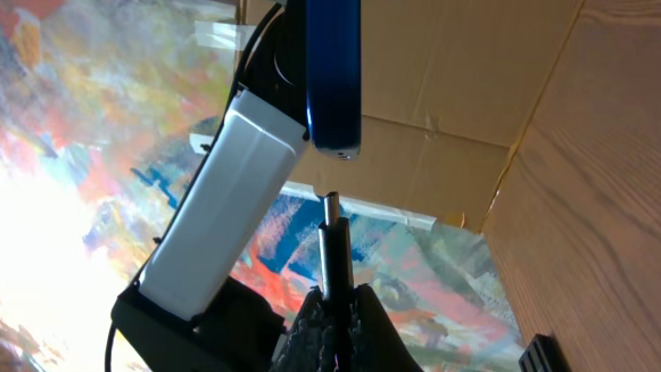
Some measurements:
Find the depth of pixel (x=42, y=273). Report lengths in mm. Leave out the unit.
1154
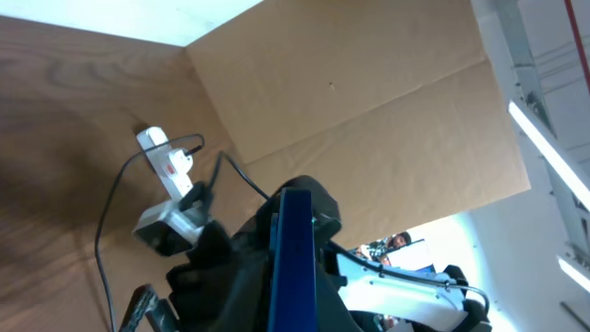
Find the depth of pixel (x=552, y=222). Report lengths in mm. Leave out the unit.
3559
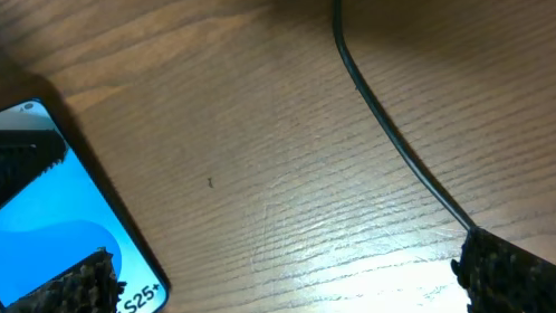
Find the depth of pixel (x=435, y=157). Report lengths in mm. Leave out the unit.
193
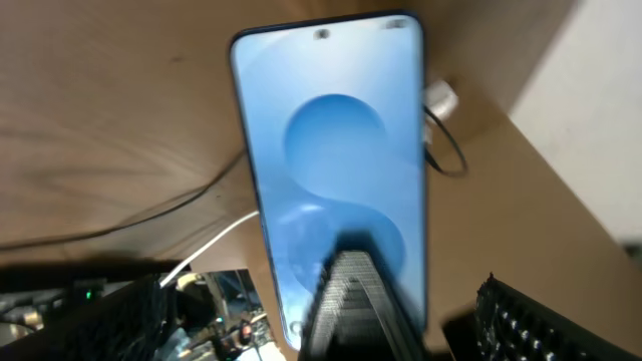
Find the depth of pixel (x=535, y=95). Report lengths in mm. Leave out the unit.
667
